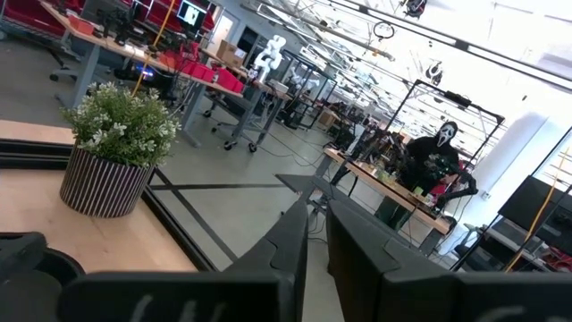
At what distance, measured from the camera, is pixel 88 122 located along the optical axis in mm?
436

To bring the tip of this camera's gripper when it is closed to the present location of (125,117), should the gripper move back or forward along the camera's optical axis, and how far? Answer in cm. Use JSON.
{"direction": "forward", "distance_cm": 34.5}

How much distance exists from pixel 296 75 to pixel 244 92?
1990mm

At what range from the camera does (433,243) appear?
254.2 cm

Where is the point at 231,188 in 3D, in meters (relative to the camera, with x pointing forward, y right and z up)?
(3.020, -0.590, -0.278)

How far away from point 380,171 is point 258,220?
48.33 inches

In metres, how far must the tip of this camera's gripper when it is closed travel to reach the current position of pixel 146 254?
0.470

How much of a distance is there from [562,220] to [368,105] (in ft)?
10.967

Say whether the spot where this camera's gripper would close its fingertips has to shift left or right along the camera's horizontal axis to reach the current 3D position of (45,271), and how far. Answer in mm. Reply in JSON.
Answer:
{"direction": "left", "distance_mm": 325}

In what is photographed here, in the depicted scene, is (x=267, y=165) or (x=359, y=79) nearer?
(x=267, y=165)

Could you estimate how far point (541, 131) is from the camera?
4.010m

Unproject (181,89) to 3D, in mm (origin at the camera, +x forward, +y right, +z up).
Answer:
(3679, -1355, 926)

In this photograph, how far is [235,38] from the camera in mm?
5198

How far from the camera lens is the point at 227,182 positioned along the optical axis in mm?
3080

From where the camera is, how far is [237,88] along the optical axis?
344.7 cm

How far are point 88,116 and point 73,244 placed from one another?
19.6 centimetres

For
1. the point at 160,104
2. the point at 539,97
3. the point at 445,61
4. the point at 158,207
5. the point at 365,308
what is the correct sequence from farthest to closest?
the point at 445,61 → the point at 539,97 → the point at 158,207 → the point at 160,104 → the point at 365,308

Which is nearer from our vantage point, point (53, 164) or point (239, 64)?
point (53, 164)

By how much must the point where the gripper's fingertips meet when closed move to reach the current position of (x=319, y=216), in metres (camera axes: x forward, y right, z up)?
(3.311, 0.377, -0.637)

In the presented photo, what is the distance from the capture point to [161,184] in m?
2.425

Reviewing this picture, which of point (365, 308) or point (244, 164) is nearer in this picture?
point (365, 308)

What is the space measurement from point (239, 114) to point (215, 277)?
4.004 m

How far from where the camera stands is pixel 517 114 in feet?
13.769

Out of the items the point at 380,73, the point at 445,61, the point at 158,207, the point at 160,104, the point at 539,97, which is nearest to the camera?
the point at 160,104

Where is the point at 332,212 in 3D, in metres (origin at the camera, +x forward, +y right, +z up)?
(0.093, 0.015, -0.016)

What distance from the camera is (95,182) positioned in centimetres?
47.2

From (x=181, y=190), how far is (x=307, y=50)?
405.7 cm
